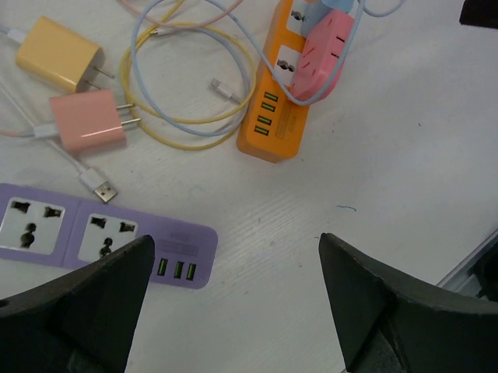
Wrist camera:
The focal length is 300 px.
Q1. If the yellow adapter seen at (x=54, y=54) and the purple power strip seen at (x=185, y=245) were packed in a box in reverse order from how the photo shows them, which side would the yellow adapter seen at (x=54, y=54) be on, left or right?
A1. Right.

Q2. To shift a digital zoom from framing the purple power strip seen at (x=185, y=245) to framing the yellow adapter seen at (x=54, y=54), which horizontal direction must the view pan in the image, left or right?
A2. Left.

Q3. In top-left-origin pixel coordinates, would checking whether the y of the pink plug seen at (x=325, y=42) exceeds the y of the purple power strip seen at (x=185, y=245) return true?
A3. No.

